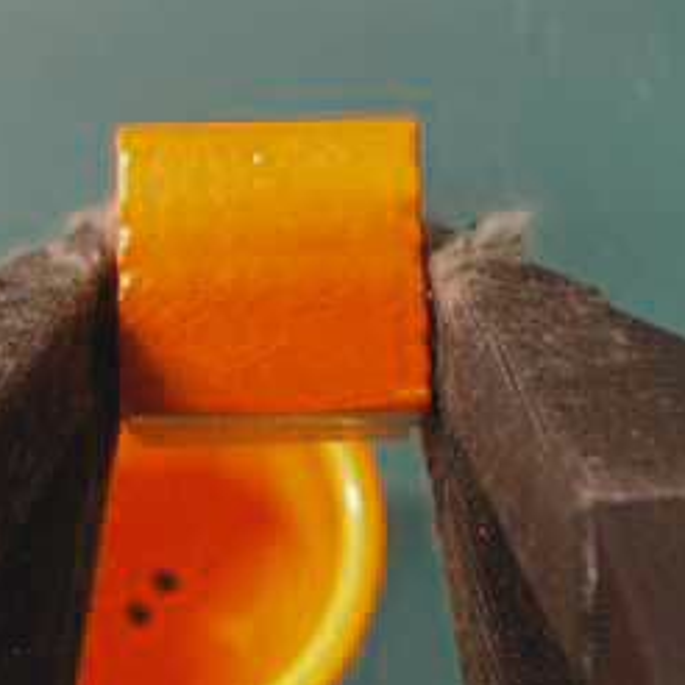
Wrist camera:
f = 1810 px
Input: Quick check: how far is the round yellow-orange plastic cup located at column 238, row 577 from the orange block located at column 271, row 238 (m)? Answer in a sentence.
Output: Going straight from the round yellow-orange plastic cup located at column 238, row 577 to the orange block located at column 271, row 238 covers 0.141 m.
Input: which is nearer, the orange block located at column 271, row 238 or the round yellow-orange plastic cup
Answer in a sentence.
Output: Of the orange block located at column 271, row 238 and the round yellow-orange plastic cup, the camera is closer to the orange block.
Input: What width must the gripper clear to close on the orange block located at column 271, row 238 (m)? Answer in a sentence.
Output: A grasp on the orange block located at column 271, row 238 requires a jaw opening of about 0.024 m.
